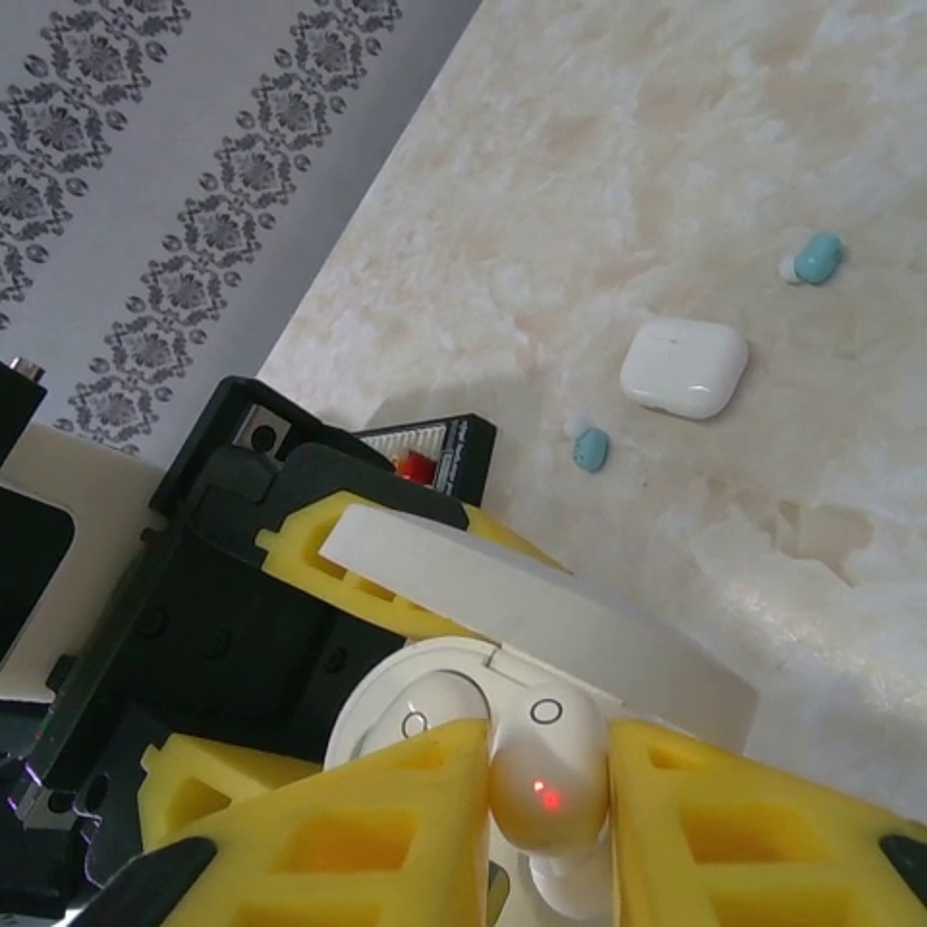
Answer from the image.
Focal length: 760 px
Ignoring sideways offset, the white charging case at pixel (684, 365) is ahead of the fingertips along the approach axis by 25.8 cm.
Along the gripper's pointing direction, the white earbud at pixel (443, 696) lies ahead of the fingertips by 1.6 cm.
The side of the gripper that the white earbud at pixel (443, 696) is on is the left.
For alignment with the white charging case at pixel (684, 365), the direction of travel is right.
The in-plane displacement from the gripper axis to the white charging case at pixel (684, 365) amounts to 6.3 cm to the right and 3.3 cm down.
